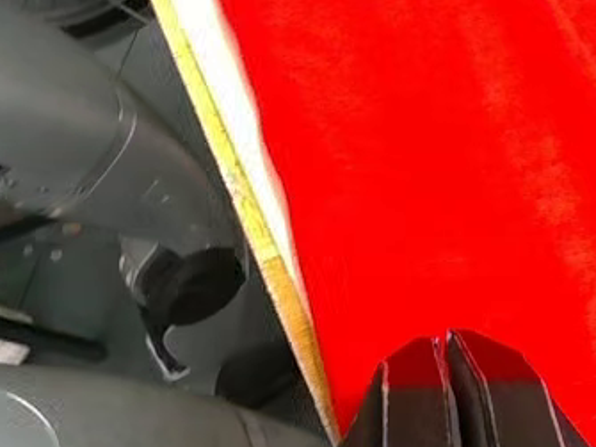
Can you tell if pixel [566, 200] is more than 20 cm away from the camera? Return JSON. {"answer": false}
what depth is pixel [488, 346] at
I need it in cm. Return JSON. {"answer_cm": 8.2}
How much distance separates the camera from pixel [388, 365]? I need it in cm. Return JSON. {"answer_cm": 8.0}
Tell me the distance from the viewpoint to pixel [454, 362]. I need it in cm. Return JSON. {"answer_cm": 8.2}
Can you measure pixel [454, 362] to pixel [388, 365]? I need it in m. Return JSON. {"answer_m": 0.008}
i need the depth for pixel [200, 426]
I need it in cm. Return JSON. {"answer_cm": 32.0}
